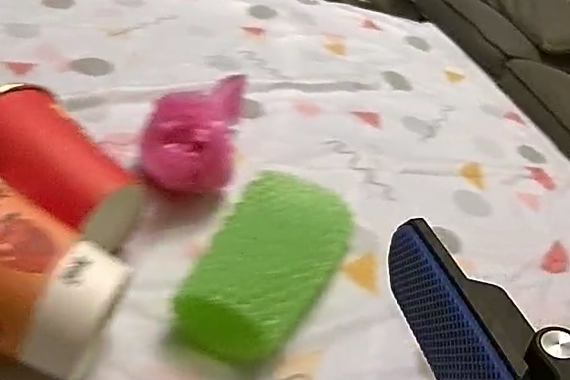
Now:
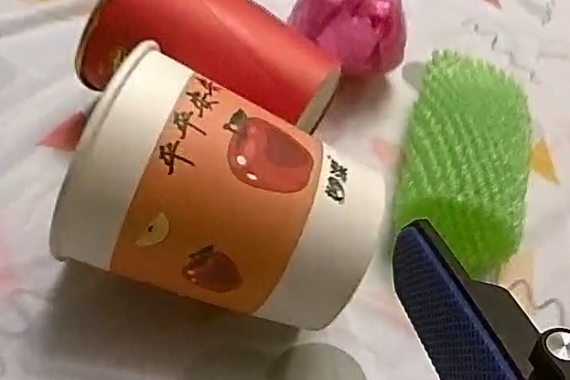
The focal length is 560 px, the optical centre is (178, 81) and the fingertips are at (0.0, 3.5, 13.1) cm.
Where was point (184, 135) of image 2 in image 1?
out of view
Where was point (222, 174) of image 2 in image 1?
out of view
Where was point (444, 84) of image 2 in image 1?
[258, 202]
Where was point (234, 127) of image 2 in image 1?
[3, 223]
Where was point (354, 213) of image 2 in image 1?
[79, 296]
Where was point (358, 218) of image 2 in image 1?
[82, 300]
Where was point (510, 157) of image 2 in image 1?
[291, 267]
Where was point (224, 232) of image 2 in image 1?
out of view
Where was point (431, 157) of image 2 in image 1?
[212, 263]
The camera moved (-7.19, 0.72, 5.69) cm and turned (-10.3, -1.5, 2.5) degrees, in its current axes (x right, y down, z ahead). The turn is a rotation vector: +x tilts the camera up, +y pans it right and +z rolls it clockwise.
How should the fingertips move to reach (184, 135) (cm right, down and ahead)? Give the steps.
Match in image 1: out of view, so can't triangulate
Depth by eye ~ 13.9 cm
Right of the camera = (x - centre x) * depth / focal length = (184 - 178) * 13.9 / 560 = 0.1 cm
Down from the camera = (y - centre y) * depth / focal length = (135 - 81) * 13.9 / 560 = 1.3 cm
Offset = (right, down, depth) - fingertips = (0.1, 1.3, 13.9) - (0.0, 3.5, 13.1) = (0.1, -2.2, 0.8) cm
Is that point where the fingertips would close? no
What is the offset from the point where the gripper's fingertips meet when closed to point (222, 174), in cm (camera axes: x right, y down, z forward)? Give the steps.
Match in image 1: out of view, so can't triangulate
Depth by eye ~ 13.7 cm
Right of the camera = (x - centre x) * depth / focal length = (222 - 178) * 13.7 / 560 = 1.1 cm
Down from the camera = (y - centre y) * depth / focal length = (174 - 81) * 13.7 / 560 = 2.3 cm
Offset = (right, down, depth) - fingertips = (1.1, 2.3, 13.7) - (0.0, 3.5, 13.1) = (1.1, -1.2, 0.6) cm
Is that point where the fingertips would close? maybe
